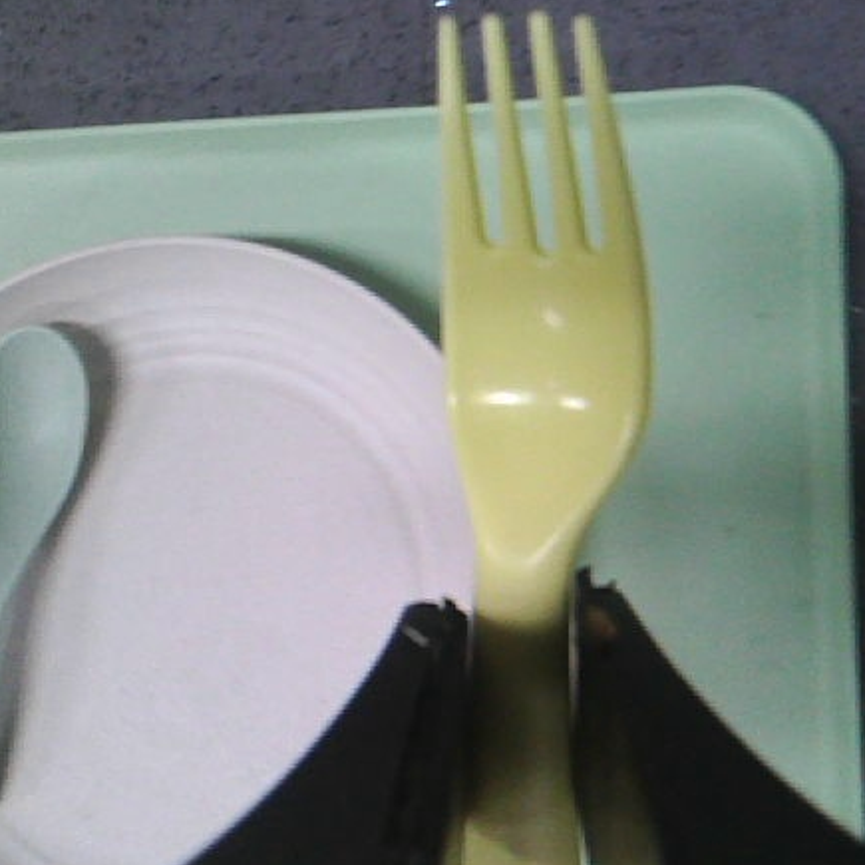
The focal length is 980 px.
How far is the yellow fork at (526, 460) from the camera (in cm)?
11.6
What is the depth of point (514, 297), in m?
0.115
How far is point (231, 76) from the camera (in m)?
0.335
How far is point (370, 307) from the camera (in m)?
0.288
